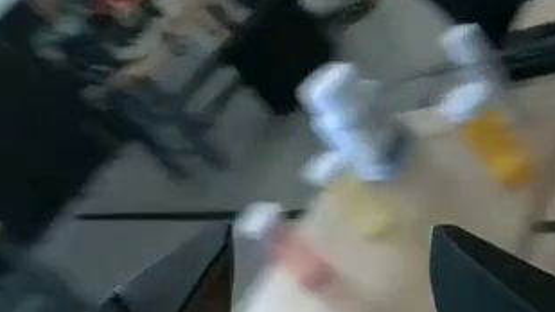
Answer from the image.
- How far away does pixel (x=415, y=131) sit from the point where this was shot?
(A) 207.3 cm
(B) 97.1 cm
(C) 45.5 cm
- (C) 45.5 cm
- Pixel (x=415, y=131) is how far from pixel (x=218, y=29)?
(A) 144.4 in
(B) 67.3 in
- (A) 144.4 in
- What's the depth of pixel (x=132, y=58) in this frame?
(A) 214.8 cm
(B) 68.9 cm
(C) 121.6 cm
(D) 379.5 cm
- (D) 379.5 cm
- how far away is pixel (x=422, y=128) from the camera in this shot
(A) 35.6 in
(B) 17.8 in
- (B) 17.8 in
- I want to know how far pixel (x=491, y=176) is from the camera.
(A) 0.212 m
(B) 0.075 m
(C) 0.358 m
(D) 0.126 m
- (C) 0.358 m
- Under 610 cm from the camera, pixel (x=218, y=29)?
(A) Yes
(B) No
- (A) Yes
